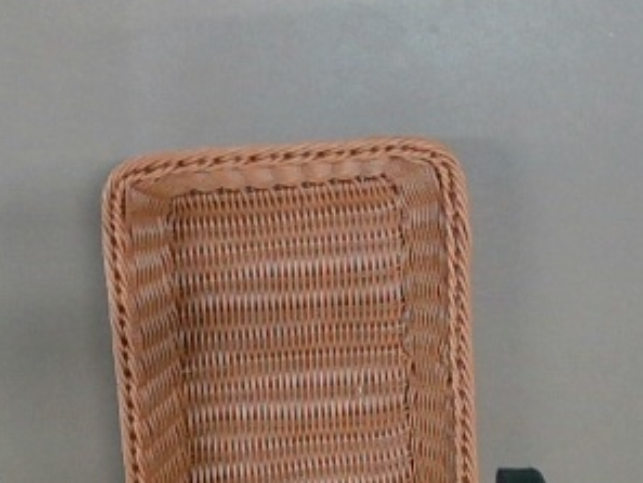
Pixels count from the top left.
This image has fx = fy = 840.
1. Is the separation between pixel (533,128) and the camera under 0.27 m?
Nope
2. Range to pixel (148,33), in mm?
599 mm
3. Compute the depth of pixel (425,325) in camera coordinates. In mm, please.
613 mm
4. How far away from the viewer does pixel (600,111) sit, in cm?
61.6 cm
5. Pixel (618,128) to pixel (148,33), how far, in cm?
35.3 cm
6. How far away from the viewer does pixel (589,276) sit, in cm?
63.8 cm
